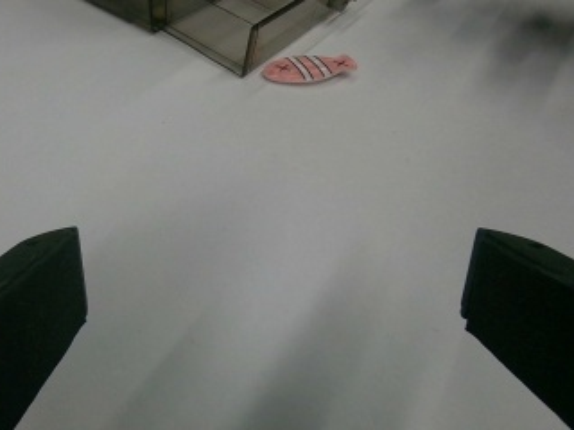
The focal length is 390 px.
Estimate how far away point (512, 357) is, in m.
0.076
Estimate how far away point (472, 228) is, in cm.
18.2
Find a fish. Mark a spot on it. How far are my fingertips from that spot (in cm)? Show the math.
Where the fingertips would meet: at (271, 241), depth ~ 11.4 cm
Fish: at (304, 68), depth ~ 23.3 cm
Ahead = object depth - fingertip depth = 23.3 - 11.4 = 11.9 cm
Right of the fingertips ~ 3.0 cm
Down from the fingertips ~ -9.5 cm
Total distance = sqrt(ahead**2 + right**2 + down**2) = sqrt(11.9**2 + 3.0**2 + (-9.5)**2) = 15.5 cm
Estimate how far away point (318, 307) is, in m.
0.150
